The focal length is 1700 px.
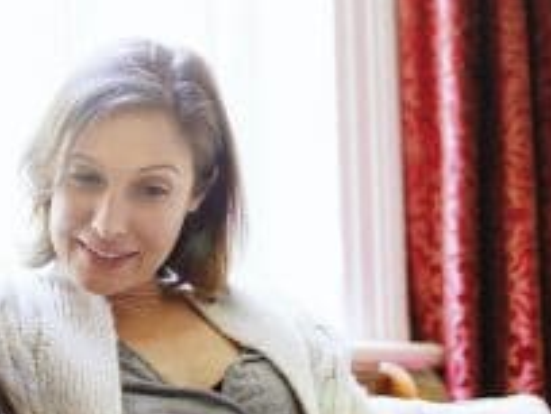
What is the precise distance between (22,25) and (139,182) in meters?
0.72

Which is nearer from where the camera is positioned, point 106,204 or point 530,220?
point 106,204

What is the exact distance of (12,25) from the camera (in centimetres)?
251

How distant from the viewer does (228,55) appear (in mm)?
2809

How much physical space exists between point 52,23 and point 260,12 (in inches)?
18.1

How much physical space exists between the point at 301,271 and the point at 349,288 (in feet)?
0.28

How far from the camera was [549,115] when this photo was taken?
3024 millimetres

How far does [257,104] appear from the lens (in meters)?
2.85

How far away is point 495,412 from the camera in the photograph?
7.37 feet

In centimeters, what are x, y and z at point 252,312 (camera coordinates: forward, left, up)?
(203, 3, -13)

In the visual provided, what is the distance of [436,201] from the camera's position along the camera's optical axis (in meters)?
2.95

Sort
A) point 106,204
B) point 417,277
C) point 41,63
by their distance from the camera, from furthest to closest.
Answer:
point 417,277
point 41,63
point 106,204

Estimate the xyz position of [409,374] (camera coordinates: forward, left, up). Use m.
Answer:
(2.76, -0.22, -0.27)

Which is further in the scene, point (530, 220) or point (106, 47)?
point (530, 220)

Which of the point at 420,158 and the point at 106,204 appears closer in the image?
the point at 106,204

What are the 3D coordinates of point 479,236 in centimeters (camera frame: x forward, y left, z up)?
(296, -35, -5)

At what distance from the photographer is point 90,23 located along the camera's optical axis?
101 inches

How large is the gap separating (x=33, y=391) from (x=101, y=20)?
0.94 metres

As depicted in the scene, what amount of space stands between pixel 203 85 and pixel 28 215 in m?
0.25

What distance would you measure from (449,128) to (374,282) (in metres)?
0.29

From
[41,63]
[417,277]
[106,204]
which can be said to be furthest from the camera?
[417,277]

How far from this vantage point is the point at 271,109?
2.88 m

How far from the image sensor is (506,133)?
2943 mm
